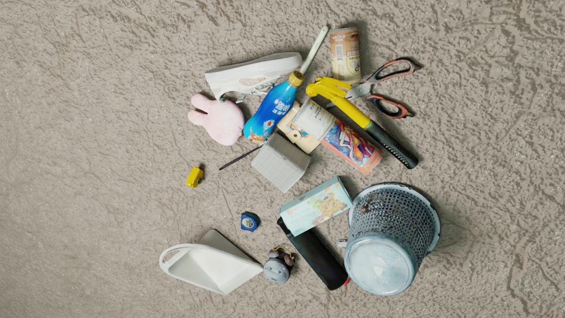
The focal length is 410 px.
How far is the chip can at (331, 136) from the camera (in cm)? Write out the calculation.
Opposite edges: (298, 109), (376, 165)
Actual size across the line of sight ≈ 21.9 cm
Size in pixels = √((376 − 298)² + (165 − 109)²) = 96 px
Depth = focal length × actual size ÷ size in pixels = 410 × 21.9 ÷ 96 = 93.5 cm
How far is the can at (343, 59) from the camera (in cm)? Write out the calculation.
Opposite edges: (347, 27), (352, 84)
Actual size across the line of sight ≈ 12.1 cm
Size in pixels = √((352 − 347)² + (84 − 27)²) = 57 px
Depth = focal length × actual size ÷ size in pixels = 410 × 12.1 ÷ 57 = 87.0 cm
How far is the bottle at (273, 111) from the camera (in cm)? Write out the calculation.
Opposite edges: (300, 71), (249, 140)
Actual size across the line of sight ≈ 19.9 cm
Size in pixels = √((300 − 249)² + (140 − 71)²) = 86 px
Depth = focal length × actual size ÷ size in pixels = 410 × 19.9 ÷ 86 = 94.9 cm
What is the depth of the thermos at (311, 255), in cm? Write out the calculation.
Opposite edges: (281, 217), (338, 288)
Actual size across the line of sight ≈ 24.7 cm
Size in pixels = √((338 − 281)² + (288 − 217)²) = 91 px
Depth = focal length × actual size ÷ size in pixels = 410 × 24.7 ÷ 91 = 111.3 cm
